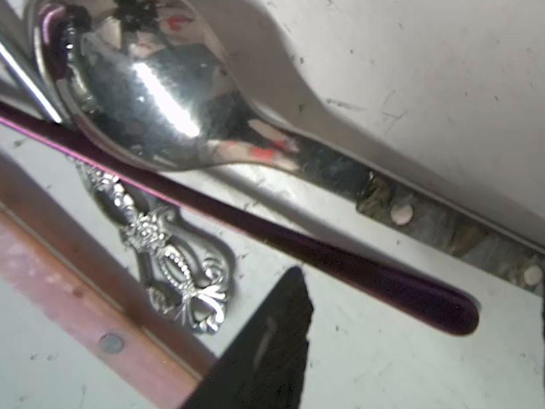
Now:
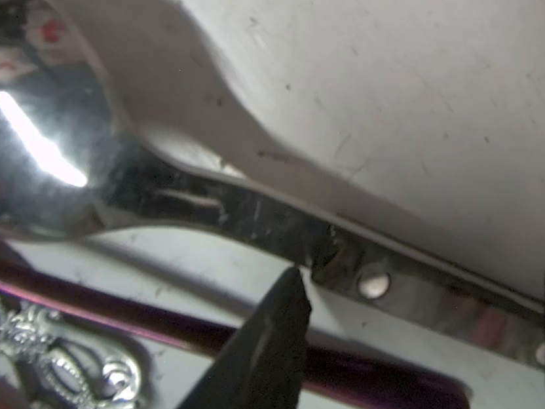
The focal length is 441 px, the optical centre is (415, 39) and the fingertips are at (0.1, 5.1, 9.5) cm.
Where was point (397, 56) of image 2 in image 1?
[432, 31]
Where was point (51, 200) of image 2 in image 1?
[171, 140]
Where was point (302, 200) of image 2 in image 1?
[351, 149]
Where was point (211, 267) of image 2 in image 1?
[286, 190]
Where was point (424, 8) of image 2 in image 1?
out of view
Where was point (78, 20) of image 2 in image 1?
[204, 13]
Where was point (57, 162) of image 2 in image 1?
[177, 114]
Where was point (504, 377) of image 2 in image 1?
[505, 296]
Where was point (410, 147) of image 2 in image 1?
[438, 101]
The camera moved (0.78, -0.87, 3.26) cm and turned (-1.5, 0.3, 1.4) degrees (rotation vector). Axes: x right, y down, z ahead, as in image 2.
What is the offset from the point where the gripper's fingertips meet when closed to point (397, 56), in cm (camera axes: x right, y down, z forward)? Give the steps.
Same point in image 1: (432, 31)
Lens distortion: small
Corrected for the turn = (432, 31) rotated by (1.5, -0.3, -1.4) degrees = (429, 19)
Parallax in y = 19 - 56 = -37 px
Pixels from centre = 19 - 39 = -20 px
Depth = (focal length * move down - pixels from centre * move ahead) / parallax = (441 * (-0.87) - (-20) * 3.26) / (-37) = (-383.67 - (-65.2)) / (-37) = -318.47 / (-37) = 8.6 cm
Right of the camera = (x - centre x) * depth / focal length = (397 - 415) * 8.6 / 441 = -0.4 cm
Down from the camera = (y - centre y) * depth / focal length = (56 - 39) * 8.6 / 441 = 0.3 cm
From the fingertips = (right, down, depth) - fingertips = (-0.4, 0.3, 8.6) - (0.1, 5.1, 9.5) = (-0.5, -4.8, -0.9) cm
If I closed now, would that point be between the fingertips? no
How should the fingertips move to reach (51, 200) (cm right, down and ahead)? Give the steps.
Same point in image 1: (171, 140)
Lens distortion: small
Corrected for the turn = (171, 140) rotated by (1.5, -0.3, -1.4) degrees = (172, 134)
Parallax in x = 172 - 51 = 121 px
Pixels from centre = 172 - 415 = -243 px
Depth = (focal length * move right - pixels from centre * move ahead) / parallax = (441 * 0.78 - (-243) * 3.26) / 121 = (343.98 - (-792.18)) / 121 = 1136.16 / 121 = 9.4 cm
Right of the camera ≈ -7.8 cm
Down from the camera ≈ 3.2 cm
From the fingertips = (right, down, depth) - fingertips = (-7.8, 3.2, 9.4) - (0.1, 5.1, 9.5) = (-7.9, -1.9, -0.1) cm
If I closed now, would that point be between the fingertips? no
